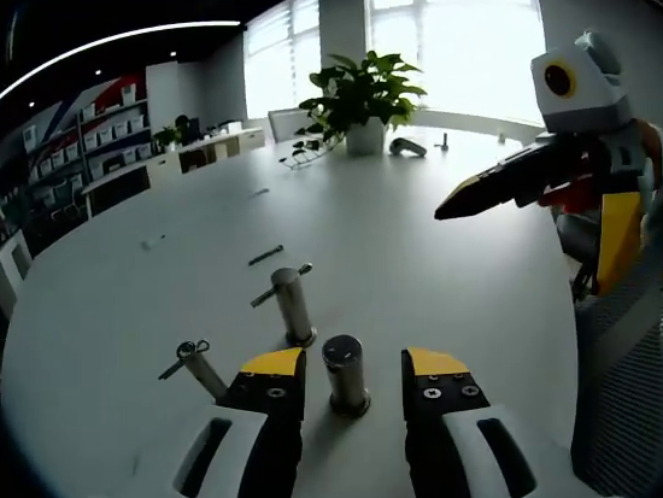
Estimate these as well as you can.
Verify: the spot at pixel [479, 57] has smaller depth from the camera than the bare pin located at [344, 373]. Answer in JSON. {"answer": false}
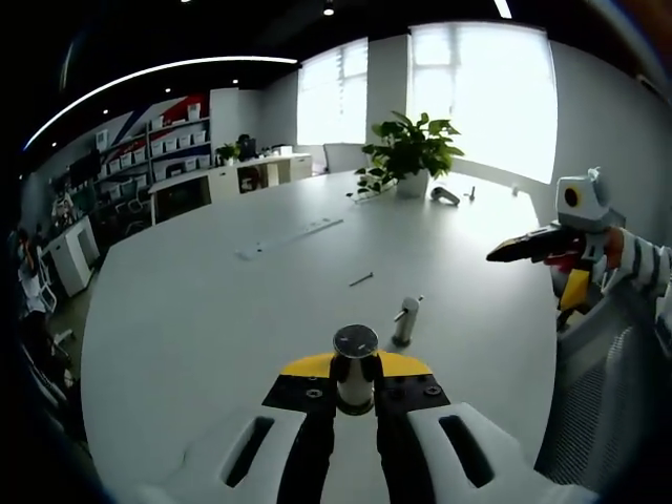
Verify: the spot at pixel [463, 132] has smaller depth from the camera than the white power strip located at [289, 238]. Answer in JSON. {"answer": false}
